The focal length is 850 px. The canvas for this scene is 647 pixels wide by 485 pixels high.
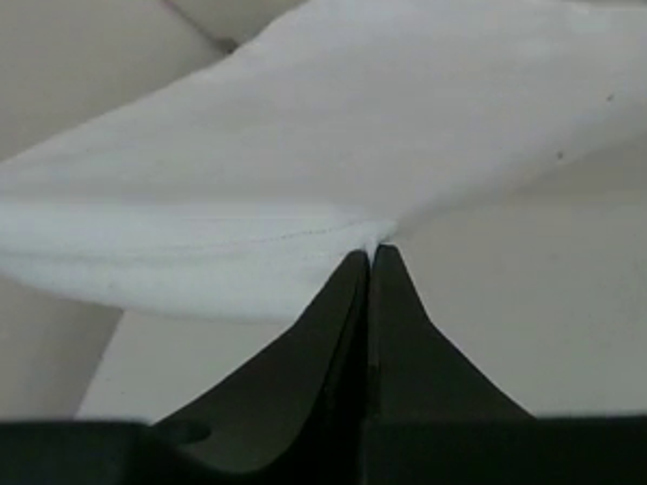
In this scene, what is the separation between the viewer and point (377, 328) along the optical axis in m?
0.107

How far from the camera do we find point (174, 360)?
0.814 m

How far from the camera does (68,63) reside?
882 mm

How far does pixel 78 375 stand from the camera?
933 mm

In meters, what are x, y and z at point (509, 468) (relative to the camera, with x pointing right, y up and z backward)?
(0.007, -0.009, -0.033)

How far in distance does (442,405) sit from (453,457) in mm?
50

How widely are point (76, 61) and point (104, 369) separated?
12.33 inches

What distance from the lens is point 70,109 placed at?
35.01 inches

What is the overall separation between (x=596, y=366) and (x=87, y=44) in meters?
0.621

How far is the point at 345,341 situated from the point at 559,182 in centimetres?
54.4

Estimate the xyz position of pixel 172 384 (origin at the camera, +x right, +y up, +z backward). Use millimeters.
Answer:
(-135, -126, -799)

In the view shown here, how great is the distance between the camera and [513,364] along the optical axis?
1.892 feet

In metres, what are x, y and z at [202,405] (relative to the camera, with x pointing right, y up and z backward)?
(-0.012, -0.016, -0.087)

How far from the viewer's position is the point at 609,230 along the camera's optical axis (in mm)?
573

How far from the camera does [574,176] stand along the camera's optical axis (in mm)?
612

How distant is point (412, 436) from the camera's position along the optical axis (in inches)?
1.36

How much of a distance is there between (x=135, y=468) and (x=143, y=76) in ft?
3.133
